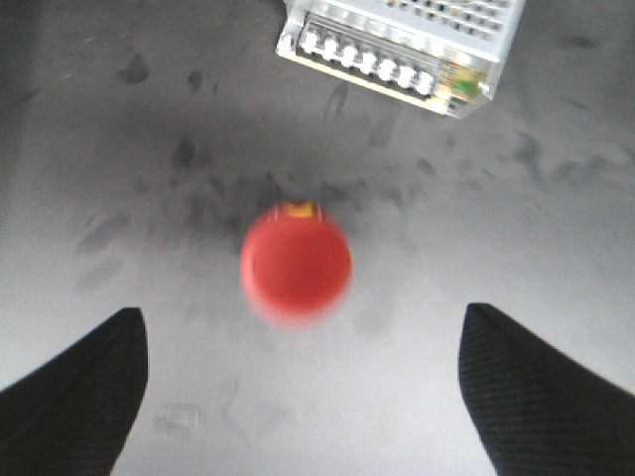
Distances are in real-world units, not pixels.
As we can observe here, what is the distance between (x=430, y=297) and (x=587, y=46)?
0.153 metres

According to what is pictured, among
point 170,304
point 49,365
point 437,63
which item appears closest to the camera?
point 49,365

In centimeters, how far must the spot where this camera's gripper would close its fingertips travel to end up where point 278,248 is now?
5.8

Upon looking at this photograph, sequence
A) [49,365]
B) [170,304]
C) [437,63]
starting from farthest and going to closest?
1. [170,304]
2. [437,63]
3. [49,365]

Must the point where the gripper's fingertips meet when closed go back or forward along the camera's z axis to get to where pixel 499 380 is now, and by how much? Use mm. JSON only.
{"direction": "back", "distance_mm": 19}

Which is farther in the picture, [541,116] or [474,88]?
[541,116]

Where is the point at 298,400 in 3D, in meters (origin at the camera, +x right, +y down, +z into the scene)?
(-0.004, 0.092, 0.247)

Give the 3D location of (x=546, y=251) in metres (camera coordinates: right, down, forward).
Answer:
(0.122, 0.018, 0.251)

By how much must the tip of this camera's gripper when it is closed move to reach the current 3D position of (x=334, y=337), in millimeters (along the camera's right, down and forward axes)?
(14, 32, 127)

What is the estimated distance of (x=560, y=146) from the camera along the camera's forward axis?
253mm

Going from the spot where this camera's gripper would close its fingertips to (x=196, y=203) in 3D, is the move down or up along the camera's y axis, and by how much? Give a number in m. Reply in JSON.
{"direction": "up", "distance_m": 0.036}

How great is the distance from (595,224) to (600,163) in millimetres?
32

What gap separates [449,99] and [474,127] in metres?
0.022

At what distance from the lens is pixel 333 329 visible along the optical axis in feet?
0.813

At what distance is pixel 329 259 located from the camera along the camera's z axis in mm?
175

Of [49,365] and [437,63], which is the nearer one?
[49,365]

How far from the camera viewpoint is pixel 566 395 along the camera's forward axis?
81mm

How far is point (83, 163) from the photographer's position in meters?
0.250

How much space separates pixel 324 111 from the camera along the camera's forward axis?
0.827ft

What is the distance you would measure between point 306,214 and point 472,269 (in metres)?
0.114

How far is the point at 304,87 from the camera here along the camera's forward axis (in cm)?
25.2

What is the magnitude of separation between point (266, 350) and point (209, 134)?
11.4cm

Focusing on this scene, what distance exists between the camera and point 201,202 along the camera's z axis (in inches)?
9.83

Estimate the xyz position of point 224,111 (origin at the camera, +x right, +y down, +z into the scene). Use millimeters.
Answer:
(-42, -54, 252)

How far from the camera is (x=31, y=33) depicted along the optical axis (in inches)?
9.96

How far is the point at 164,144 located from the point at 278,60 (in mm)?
72

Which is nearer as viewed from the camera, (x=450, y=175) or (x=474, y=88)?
(x=474, y=88)
